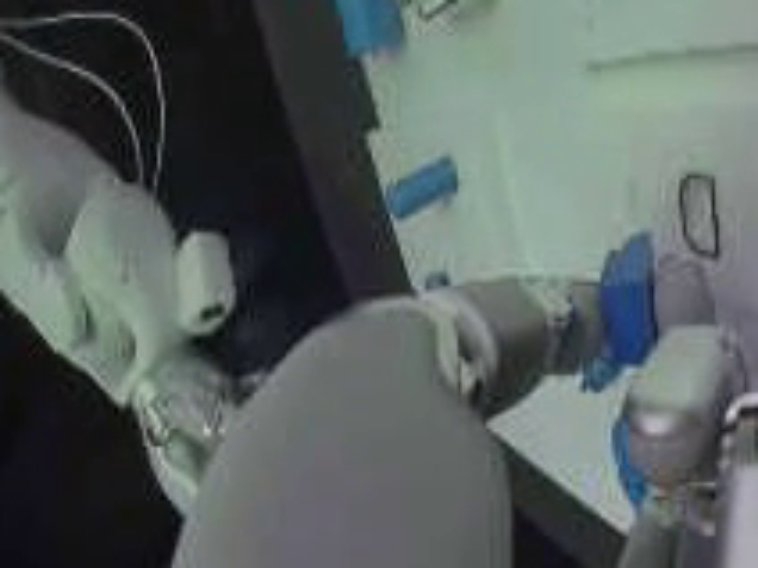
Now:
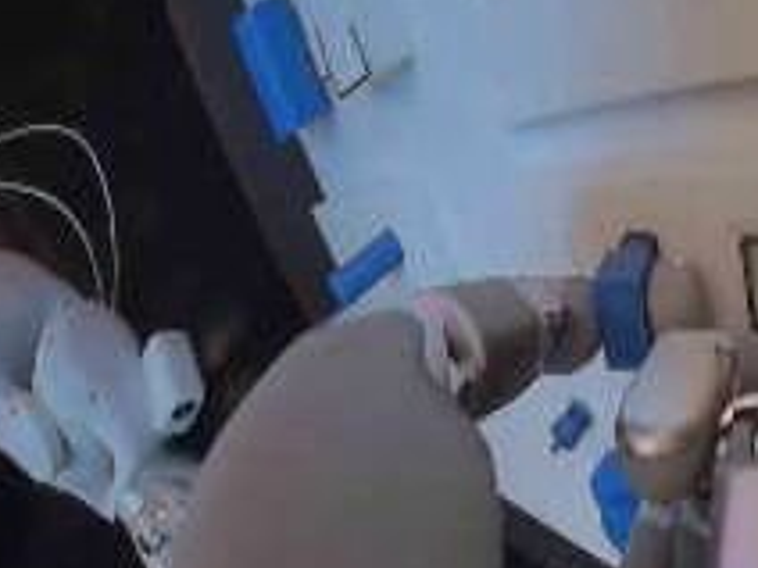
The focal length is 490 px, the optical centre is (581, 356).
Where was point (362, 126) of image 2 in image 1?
[435, 54]
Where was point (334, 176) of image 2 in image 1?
[396, 101]
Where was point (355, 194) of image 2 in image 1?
[417, 120]
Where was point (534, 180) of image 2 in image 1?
[603, 120]
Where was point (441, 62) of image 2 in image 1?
[529, 0]
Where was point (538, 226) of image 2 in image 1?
[599, 165]
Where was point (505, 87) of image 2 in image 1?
[590, 28]
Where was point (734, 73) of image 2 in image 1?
out of view
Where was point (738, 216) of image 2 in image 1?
out of view
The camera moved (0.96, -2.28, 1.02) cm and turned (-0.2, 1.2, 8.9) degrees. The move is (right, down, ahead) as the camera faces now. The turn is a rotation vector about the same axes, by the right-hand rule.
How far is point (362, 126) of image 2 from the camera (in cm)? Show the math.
Match in image 1: (435, 54)
Lens distortion: too large to triangulate
Depth by eye ≈ 23.3 cm
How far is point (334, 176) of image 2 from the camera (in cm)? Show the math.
Match in image 1: (396, 101)
Lens distortion: too large to triangulate
Depth by eye ≈ 29.2 cm
